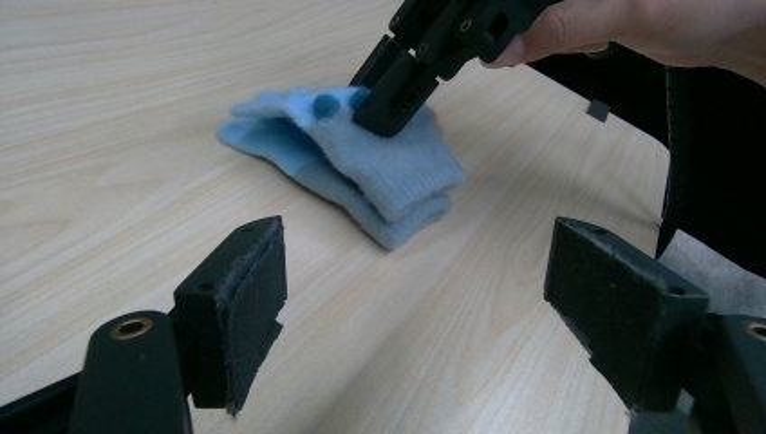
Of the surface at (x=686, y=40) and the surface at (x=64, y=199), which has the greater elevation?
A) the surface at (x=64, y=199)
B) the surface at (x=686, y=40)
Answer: B)
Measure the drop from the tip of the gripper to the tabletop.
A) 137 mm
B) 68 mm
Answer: B)
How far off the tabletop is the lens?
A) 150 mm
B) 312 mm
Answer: A)
